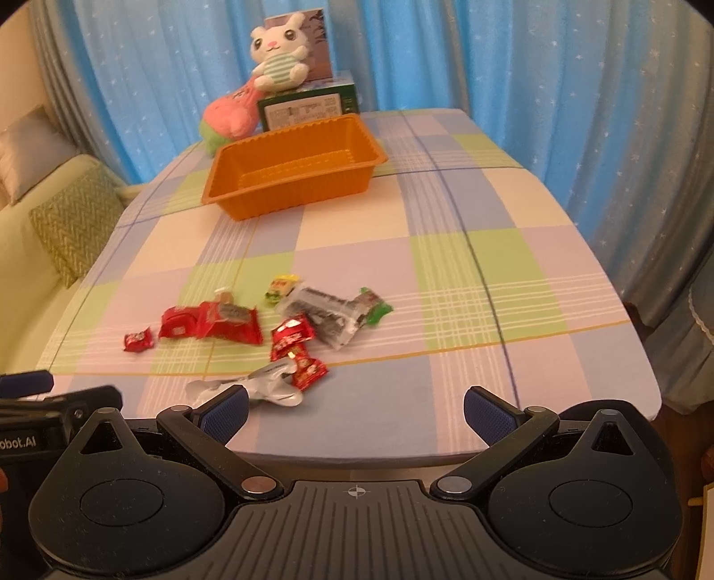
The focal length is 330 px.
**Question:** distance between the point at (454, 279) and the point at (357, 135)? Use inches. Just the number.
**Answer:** 13.4

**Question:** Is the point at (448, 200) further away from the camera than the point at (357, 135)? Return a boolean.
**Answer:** False

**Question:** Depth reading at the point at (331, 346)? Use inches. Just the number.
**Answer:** 12.5

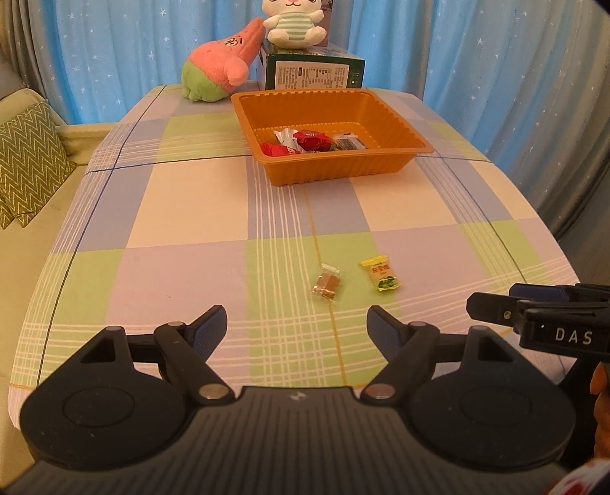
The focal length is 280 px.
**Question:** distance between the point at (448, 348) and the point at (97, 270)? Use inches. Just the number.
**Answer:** 13.1

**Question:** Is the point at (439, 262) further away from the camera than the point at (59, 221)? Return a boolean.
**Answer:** False

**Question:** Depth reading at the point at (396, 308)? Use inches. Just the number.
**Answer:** 10.7

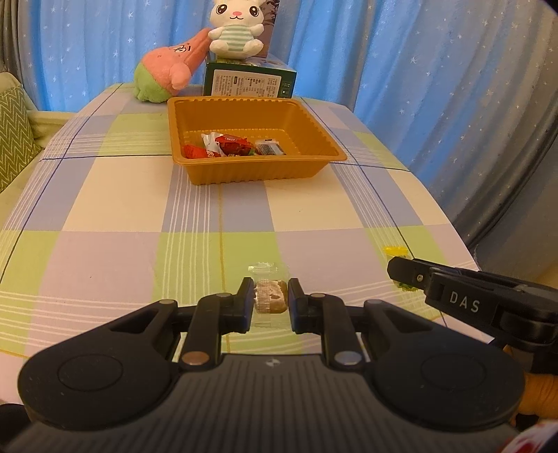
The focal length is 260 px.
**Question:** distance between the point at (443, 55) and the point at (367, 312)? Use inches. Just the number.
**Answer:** 40.5

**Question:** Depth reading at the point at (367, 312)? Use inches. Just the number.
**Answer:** 3.6

